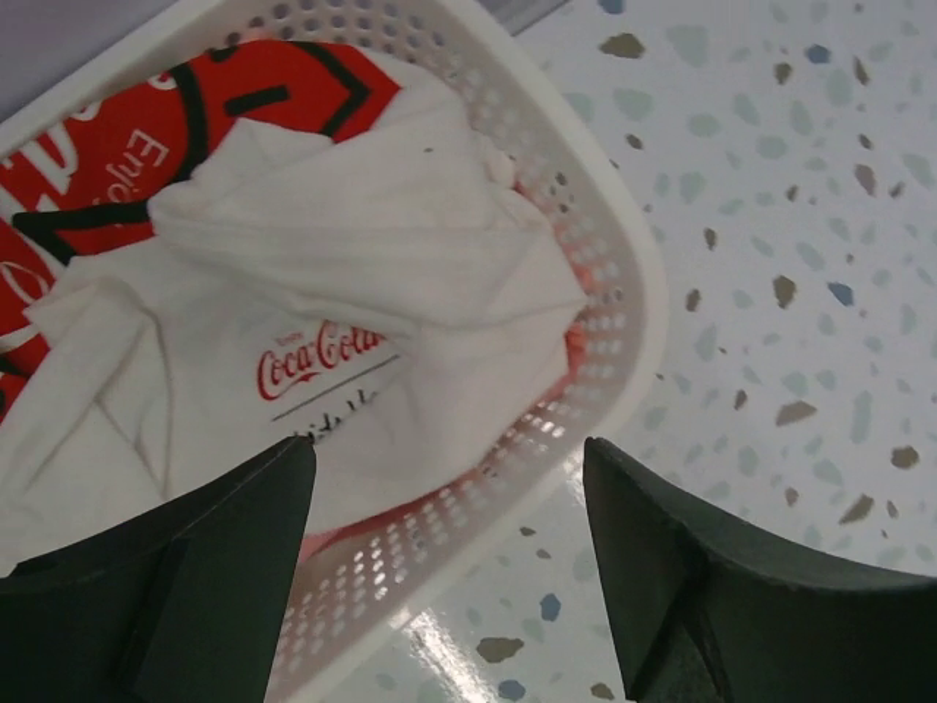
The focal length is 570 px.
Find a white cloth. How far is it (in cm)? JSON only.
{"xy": [385, 233], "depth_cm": 21.4}
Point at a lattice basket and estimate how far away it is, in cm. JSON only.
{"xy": [359, 589], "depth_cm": 26.0}
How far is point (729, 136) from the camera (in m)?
0.34
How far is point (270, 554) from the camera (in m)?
0.11
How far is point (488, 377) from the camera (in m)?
0.25
